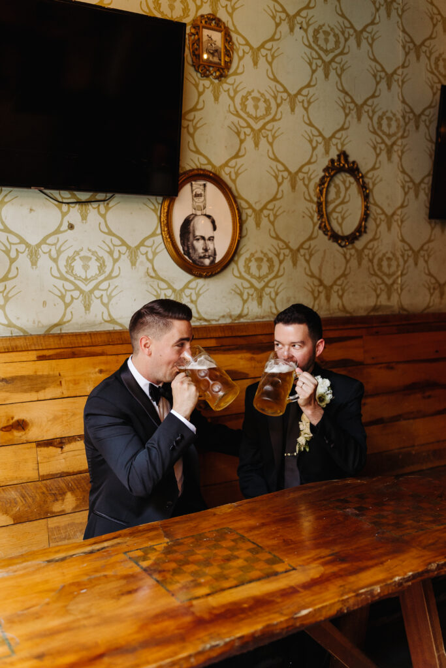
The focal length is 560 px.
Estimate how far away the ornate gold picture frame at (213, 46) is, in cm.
283.2
